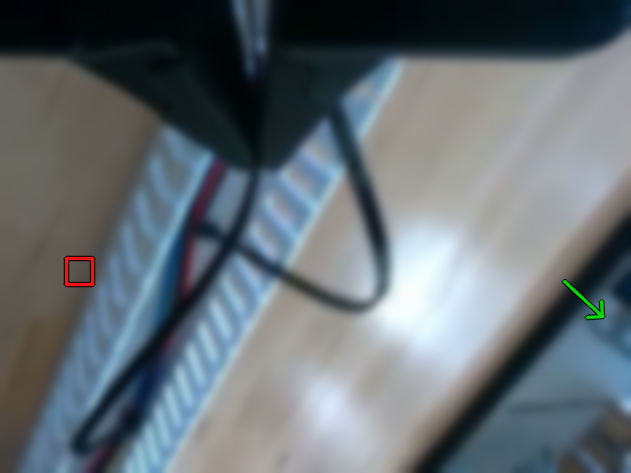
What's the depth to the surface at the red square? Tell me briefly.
Close to 18.6 centimetres.

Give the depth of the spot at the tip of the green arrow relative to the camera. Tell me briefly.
262.7 centimetres from the camera.

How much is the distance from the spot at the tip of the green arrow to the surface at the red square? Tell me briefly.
~304.2 centimetres

